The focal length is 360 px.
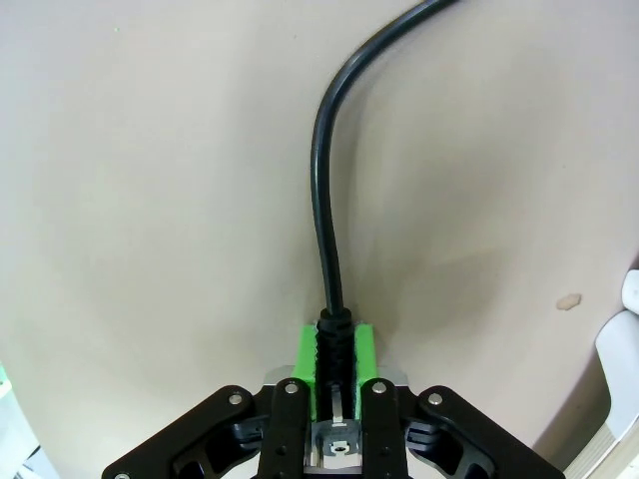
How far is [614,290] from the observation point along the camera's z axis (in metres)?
0.149

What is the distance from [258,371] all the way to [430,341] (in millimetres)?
86

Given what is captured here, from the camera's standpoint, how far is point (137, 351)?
175 mm

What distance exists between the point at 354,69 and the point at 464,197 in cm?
6.6

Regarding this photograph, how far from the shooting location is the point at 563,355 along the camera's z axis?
0.543 feet

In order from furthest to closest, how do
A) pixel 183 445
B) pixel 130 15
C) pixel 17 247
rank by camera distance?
1. pixel 17 247
2. pixel 130 15
3. pixel 183 445

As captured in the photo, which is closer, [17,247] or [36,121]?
[36,121]

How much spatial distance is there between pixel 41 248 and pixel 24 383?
14.0 cm

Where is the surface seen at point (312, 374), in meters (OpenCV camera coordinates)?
(-0.003, 0.041, 0.112)

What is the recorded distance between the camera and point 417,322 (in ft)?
0.523

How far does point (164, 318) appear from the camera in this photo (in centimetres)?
16.5

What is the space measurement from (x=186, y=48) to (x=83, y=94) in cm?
5.4

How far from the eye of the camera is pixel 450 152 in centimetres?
13.1

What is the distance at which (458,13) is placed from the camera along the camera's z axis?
11.1 cm

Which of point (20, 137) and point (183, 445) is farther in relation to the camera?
point (20, 137)

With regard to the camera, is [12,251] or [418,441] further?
[12,251]

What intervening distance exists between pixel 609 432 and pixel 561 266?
10.0cm

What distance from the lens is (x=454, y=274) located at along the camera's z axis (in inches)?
5.90

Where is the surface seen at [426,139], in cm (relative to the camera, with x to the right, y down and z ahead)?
(4.0, -4.1, 13.0)

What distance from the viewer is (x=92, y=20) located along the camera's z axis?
114mm

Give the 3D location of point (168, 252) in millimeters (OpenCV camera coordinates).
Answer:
(-68, 2, 152)

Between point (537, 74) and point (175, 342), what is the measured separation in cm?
20.7

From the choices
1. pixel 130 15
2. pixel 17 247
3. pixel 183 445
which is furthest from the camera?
pixel 17 247
